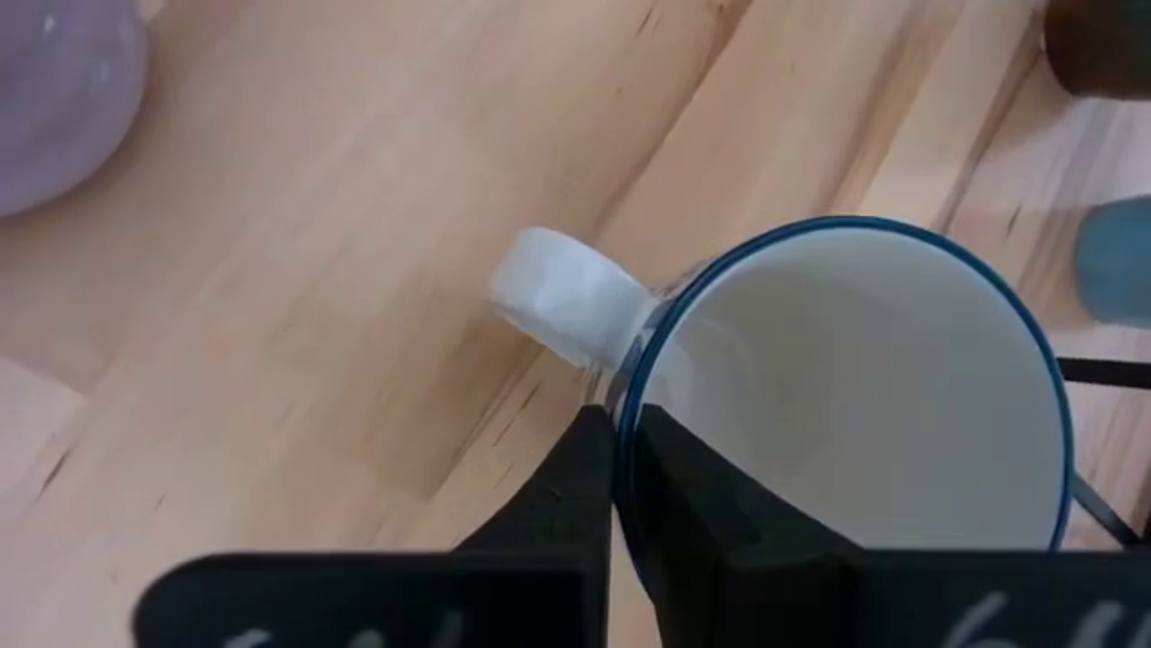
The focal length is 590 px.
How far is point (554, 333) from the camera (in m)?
0.11
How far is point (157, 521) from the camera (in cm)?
15.3
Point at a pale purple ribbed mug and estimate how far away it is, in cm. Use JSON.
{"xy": [74, 42], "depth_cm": 10.9}
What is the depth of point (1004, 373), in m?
0.11
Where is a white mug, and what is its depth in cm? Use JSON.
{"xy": [846, 353], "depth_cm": 13.5}
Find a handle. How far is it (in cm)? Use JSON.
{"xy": [569, 297], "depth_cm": 10.8}
